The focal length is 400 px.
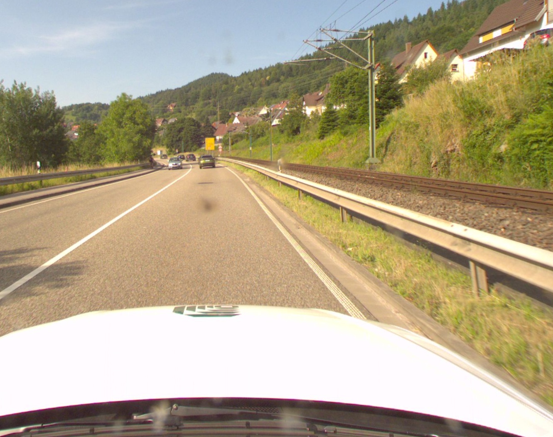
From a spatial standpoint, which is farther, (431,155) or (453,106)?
(431,155)

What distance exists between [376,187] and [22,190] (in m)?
13.8

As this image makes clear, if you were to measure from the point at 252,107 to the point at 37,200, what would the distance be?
4691 centimetres

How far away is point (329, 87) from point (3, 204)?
222 feet

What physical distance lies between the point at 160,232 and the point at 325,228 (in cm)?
307

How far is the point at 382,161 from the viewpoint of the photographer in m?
24.2

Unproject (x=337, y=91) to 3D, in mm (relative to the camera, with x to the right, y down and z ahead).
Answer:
(10192, -21964, 71084)

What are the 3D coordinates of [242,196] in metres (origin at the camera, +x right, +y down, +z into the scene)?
(-1.30, -0.75, 14.10)

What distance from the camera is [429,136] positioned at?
62.0ft

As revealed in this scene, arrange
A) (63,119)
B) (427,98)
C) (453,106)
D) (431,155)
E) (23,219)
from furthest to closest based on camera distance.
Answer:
1. (63,119)
2. (427,98)
3. (431,155)
4. (453,106)
5. (23,219)

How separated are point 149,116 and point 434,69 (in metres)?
38.4

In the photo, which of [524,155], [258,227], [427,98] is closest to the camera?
[258,227]

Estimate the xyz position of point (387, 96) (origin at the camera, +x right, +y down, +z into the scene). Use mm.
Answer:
(8852, -10014, 34509)

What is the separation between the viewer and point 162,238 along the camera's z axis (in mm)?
7107

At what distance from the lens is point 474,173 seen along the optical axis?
15.1m

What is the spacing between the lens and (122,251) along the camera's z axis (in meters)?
6.16

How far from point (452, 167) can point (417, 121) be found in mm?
4502

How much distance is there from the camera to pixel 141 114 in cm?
5685

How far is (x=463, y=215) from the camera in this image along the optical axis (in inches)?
279

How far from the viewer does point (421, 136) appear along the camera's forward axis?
19.5 metres

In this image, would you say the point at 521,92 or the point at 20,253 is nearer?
the point at 20,253

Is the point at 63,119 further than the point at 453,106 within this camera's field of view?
Yes

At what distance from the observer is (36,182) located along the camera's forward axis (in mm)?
17257
